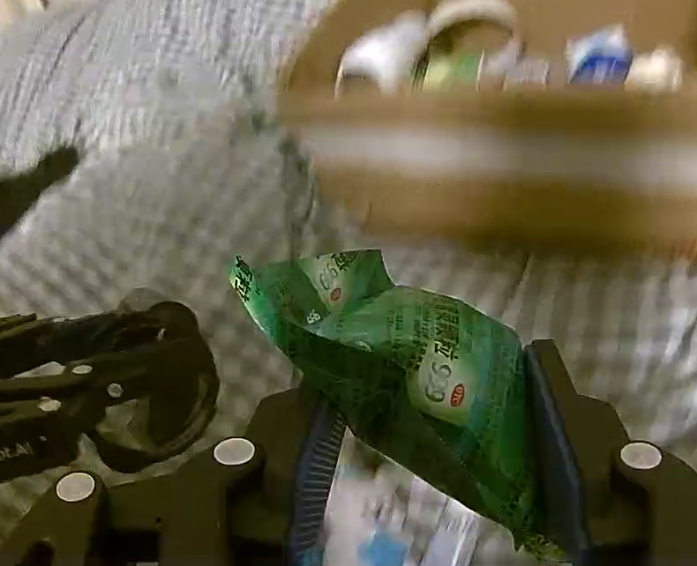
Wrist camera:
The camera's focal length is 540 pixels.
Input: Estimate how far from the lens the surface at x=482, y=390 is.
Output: The surface at x=482, y=390 sits about 94mm away.
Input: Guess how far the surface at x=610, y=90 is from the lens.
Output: Approximately 194mm.
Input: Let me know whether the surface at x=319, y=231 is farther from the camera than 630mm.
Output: No.
